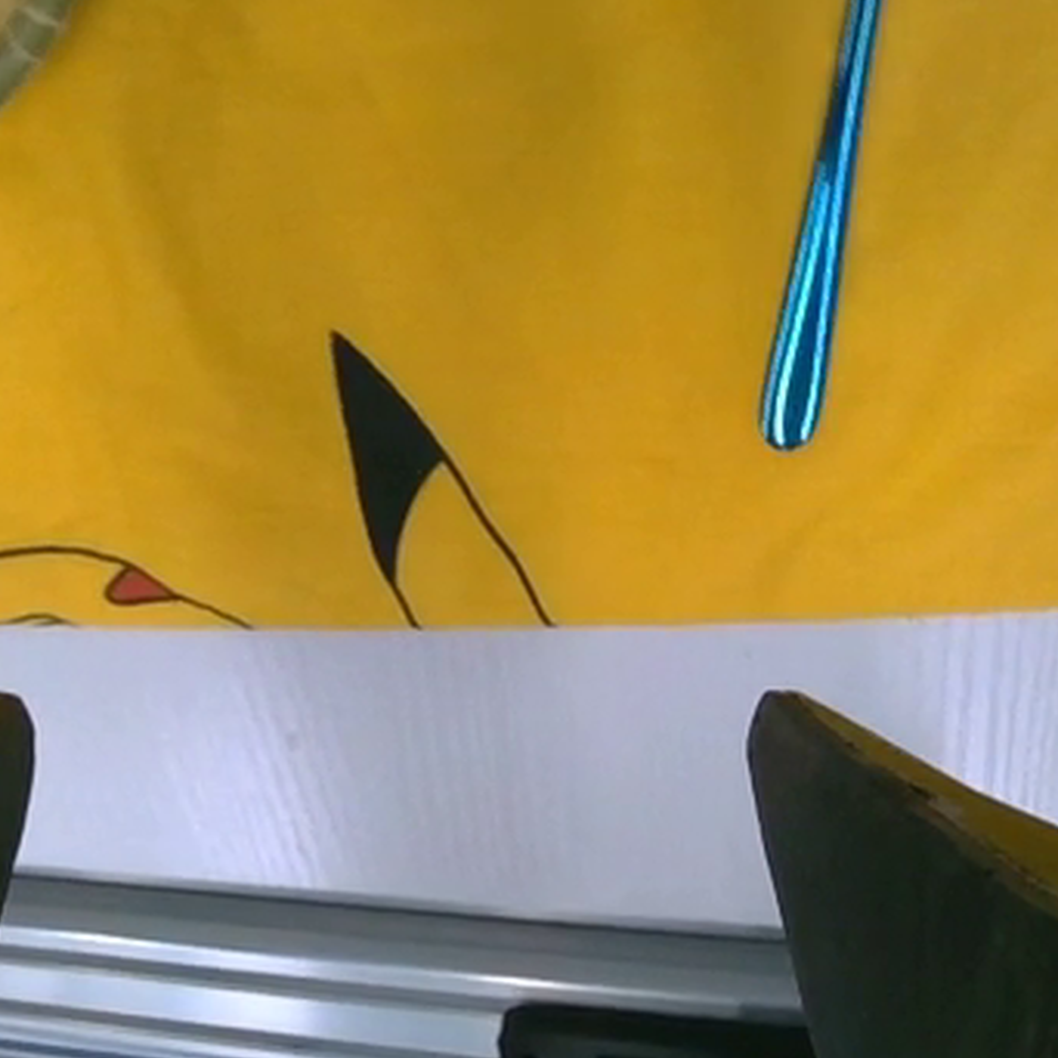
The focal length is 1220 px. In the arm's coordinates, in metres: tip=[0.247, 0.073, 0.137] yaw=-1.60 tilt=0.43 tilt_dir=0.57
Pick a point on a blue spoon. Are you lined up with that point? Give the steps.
Blue spoon: at (799, 363)
Going straight down, the gripper lands at: (536, 362)
Gap right in the picture ≈ 0.051 m
Gap up in the picture ≈ 0.005 m
Picture right, in the arm's axes = (cos(yaw), sin(yaw)) = (cos(-1.60), sin(-1.60)) = (-0.029, -1.000)
Picture up, in the arm's axes = (-sin(yaw), cos(yaw)) = (1.000, -0.029)
Move = gap right × picture right + gap up × picture up = 0.051 × (-0.029, -1.000) + 0.005 × (1.000, -0.029) = (0.004, -0.051) m
New position = tip + move = (0.247, 0.073) + (0.004, -0.051) = (0.251, 0.022) m
Length of the move = √(0.004² + (-0.051)²) = 0.051 m
Lined up (within 0.02 m)? 0.051 ≥ 0.02, so no
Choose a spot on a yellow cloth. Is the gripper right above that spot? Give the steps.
Yellow cloth: at (440, 81)
Going straight down, the gripper lands at: (536, 362)
Gap right in the picture ≈ -0.021 m
Gap up in the picture ≈ 0.054 m
Picture right, in the arm's axes = (cos(yaw), sin(yaw)) = (cos(-1.60), sin(-1.60)) = (-0.029, -1.000)
Picture up, in the arm's axes = (-sin(yaw), cos(yaw)) = (1.000, -0.029)
Move = gap right × picture right + gap up × picture up = -0.021 × (-0.029, -1.000) + 0.054 × (1.000, -0.029) = (0.055, 0.019) m
New position = tip + move = (0.247, 0.073) + (0.055, 0.019) = (0.302, 0.092) m
Length of the move = √(0.055² + 0.019²) = 0.058 m
Lined up (within 0.02 m)? 0.058 ≥ 0.02, so no
